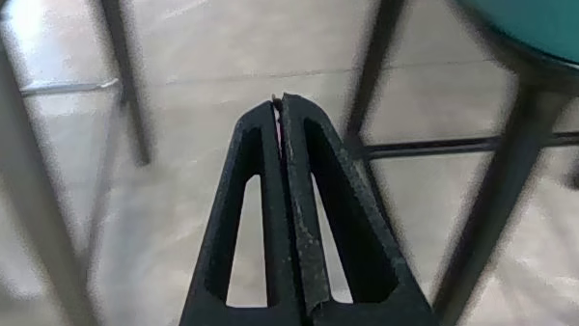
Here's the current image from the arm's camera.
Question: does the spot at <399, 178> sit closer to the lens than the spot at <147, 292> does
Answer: No.

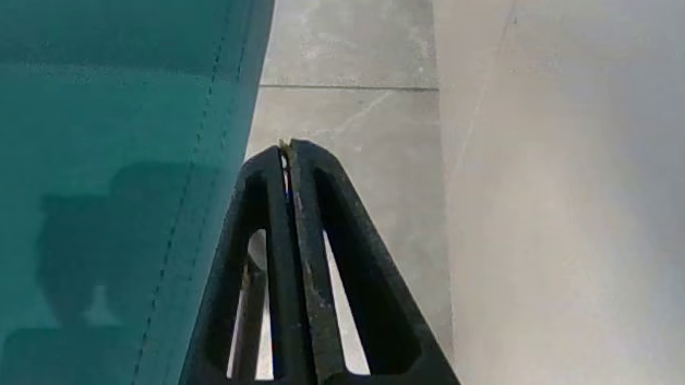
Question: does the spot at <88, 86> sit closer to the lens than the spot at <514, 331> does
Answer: Yes.

